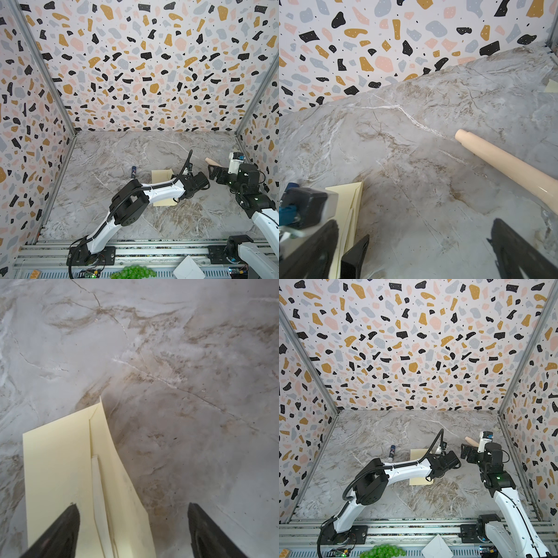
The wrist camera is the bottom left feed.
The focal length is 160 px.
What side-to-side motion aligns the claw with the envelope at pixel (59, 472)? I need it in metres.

Left by 0.080m.

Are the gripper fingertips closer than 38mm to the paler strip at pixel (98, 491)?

No.

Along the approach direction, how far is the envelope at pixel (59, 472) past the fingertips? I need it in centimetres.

7.1cm.

